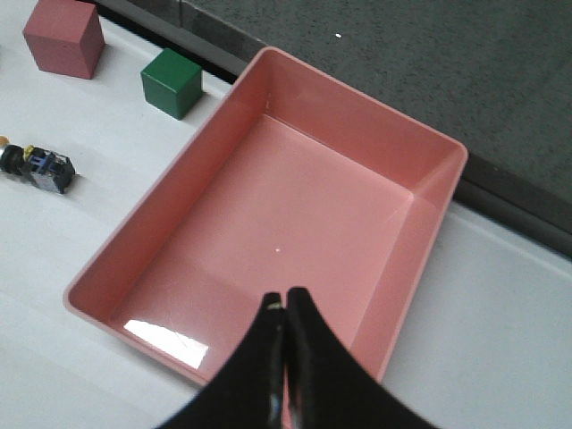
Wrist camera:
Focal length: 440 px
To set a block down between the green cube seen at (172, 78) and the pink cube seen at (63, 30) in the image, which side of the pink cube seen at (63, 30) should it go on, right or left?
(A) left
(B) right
B
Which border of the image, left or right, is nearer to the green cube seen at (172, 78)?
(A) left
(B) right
A
